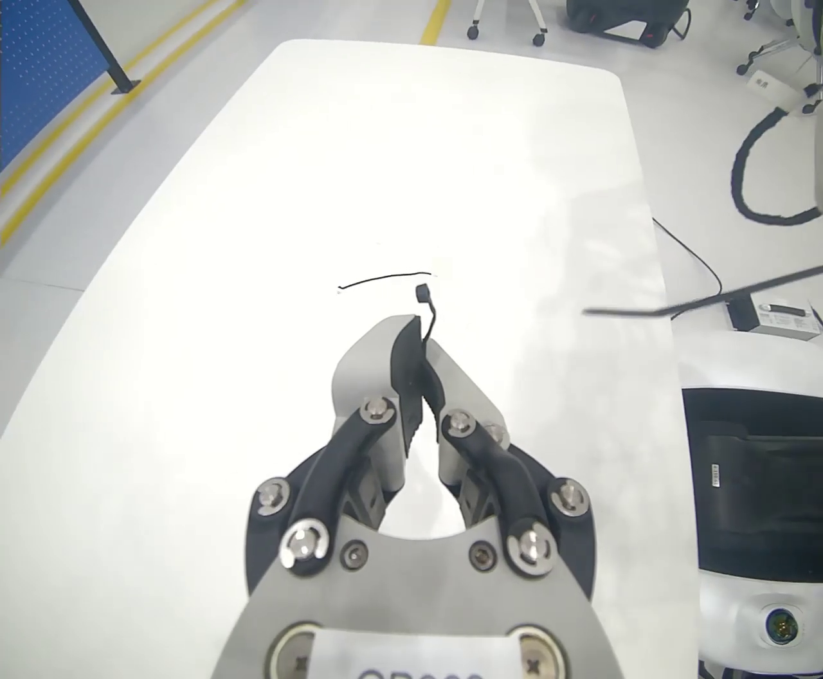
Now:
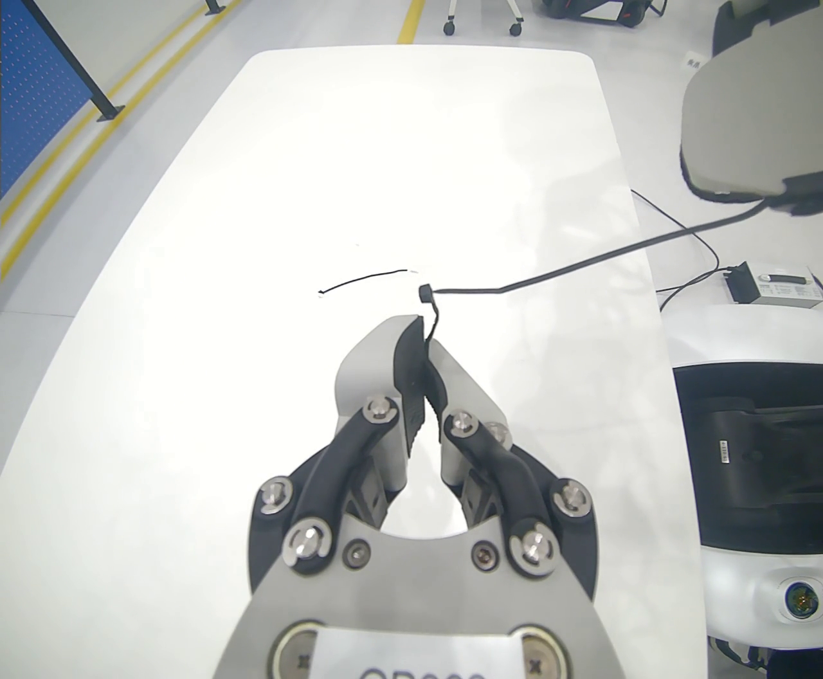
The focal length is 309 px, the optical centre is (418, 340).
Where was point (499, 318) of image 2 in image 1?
[514, 328]
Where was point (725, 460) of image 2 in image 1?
[716, 484]
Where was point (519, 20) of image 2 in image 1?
[543, 31]
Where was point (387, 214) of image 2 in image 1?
[408, 214]
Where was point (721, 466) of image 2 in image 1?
[711, 489]
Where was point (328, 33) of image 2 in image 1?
[352, 27]
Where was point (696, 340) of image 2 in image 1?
[696, 363]
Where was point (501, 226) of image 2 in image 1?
[521, 236]
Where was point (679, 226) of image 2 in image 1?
[686, 250]
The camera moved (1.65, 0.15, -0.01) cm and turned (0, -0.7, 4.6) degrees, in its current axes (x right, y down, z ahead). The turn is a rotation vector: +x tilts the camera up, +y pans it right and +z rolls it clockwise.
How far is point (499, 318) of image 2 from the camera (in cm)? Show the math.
In image 1: (514, 328)
Lens distortion: small
Corrected for the turn = (514, 328) rotated by (0, 0.7, -4.6) degrees = (517, 320)
Shift in x = 517 - 499 = 18 px
Pixels from centre = 517 - 418 = 99 px
Depth = (focal length * move right - pixels from centre * move ahead) / shift = (309 * 1.65 - 99 * (-0.01)) / 18 = (509.85 - (-0.99)) / 18 = 510.84 / 18 = 28.4 cm
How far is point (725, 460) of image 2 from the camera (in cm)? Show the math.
In image 1: (716, 484)
Lens distortion: too large to triangulate
Depth by eye ≈ 50.9 cm
